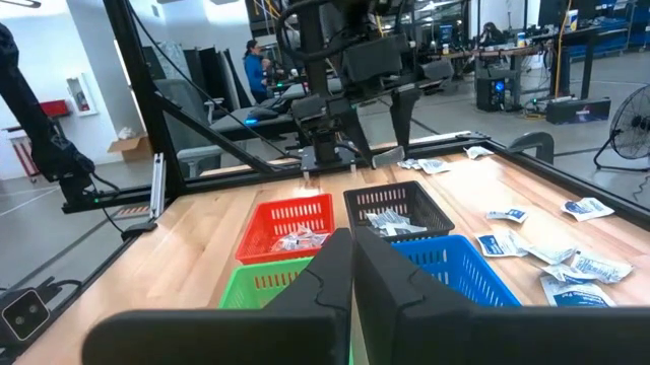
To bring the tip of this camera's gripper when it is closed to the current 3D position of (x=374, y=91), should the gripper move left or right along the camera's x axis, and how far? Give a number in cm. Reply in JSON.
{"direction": "right", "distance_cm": 4.5}

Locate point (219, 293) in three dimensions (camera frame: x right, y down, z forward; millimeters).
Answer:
(-126, 134, 402)

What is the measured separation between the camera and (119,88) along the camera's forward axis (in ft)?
12.873

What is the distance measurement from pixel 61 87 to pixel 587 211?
4.558 meters

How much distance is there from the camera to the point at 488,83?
13.442ft

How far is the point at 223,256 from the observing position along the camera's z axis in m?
0.485

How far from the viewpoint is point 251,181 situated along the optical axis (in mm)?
771

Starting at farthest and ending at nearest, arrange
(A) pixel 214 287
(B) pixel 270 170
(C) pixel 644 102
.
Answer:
1. (C) pixel 644 102
2. (B) pixel 270 170
3. (A) pixel 214 287

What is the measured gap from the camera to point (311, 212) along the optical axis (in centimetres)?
49.1

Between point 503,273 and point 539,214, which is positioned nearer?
point 503,273

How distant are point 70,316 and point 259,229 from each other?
0.252 metres

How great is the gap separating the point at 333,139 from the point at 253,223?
0.368 metres

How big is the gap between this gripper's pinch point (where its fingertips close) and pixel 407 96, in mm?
288

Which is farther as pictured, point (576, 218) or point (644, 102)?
point (644, 102)

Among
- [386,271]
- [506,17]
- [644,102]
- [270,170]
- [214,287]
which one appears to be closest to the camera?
[386,271]

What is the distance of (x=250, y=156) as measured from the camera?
2.552 feet

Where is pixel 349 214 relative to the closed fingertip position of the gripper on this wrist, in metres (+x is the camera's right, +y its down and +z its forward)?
(0.025, 0.023, 0.335)

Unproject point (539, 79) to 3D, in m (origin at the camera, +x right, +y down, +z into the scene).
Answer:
(2.815, -1.357, 4.246)

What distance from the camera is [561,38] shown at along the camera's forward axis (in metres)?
3.452

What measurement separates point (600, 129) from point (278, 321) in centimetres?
434.6

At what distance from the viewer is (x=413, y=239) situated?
1.166ft

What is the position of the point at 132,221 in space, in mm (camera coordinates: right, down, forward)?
(-402, 80, 693)

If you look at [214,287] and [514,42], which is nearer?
[214,287]

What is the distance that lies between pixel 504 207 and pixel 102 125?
432.7cm

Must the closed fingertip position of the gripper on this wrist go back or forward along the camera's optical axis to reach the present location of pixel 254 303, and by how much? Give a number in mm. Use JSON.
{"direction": "forward", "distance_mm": 232}

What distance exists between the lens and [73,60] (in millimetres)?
3476

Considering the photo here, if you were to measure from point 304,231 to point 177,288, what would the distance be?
7.22 inches
